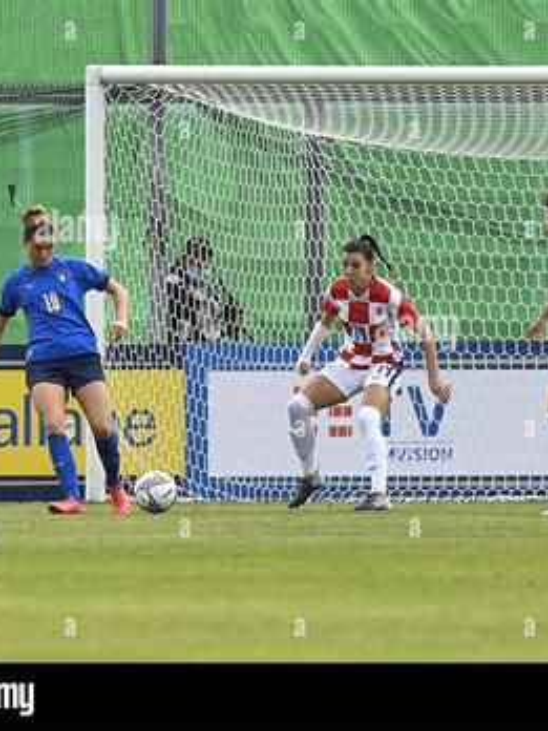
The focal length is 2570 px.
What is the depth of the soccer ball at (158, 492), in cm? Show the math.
Opposite edges: (133, 491), (178, 491)
Real span ≈ 31.8 cm
Apparent span = 178 - 133 = 45 px
Depth = focal length · real span / apparent span = 2570 · 31.8 / 45 = 1816.1 cm
